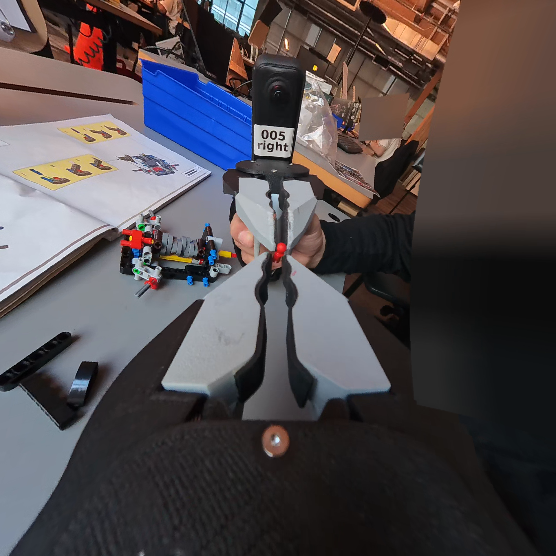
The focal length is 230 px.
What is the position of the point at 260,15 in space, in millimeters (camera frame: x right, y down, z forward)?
(-192, -2925, 2599)

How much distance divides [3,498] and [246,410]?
125 mm

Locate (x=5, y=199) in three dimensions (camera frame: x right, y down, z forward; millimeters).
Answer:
(-232, -67, 199)

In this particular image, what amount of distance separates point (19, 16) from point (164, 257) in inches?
16.60

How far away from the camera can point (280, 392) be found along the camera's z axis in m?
0.203

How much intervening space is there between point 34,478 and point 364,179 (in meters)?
0.900

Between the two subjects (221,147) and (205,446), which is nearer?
(205,446)

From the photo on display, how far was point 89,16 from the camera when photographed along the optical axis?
1.372 m

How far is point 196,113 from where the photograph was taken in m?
0.433

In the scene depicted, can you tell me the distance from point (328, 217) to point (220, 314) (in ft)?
1.746

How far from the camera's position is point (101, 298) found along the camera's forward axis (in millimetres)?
191

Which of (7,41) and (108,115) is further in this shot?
(108,115)

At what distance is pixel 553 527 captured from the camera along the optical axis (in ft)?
0.532

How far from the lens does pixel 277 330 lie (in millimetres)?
251

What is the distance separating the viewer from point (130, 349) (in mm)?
174

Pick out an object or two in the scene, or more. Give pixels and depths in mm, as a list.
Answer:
- partly built lego assembly [171, 249]: 232 mm
- open instruction booklet [75, 186]: 257 mm
- small red pin [279, 251]: 135 mm
- grey tabletop [99, 307]: 185 mm
- blue bin [192, 117]: 438 mm

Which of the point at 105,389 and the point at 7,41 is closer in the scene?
the point at 105,389

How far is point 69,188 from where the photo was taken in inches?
9.88
